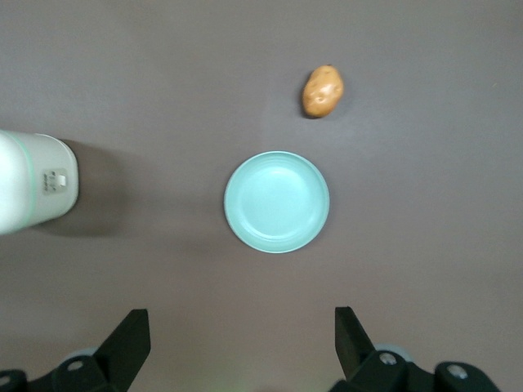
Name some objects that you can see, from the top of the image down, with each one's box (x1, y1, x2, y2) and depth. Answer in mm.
- brown potato: [302, 65, 344, 118], 546 mm
- turquoise plate: [224, 151, 329, 253], 617 mm

